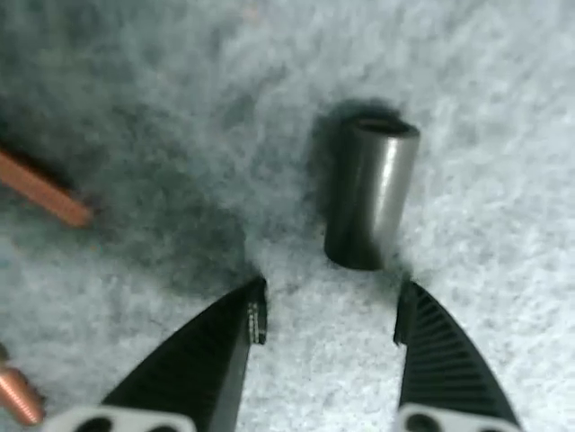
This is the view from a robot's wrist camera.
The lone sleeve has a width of two centimetres.
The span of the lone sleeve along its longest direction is four centimetres.
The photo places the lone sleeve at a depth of ten centimetres.
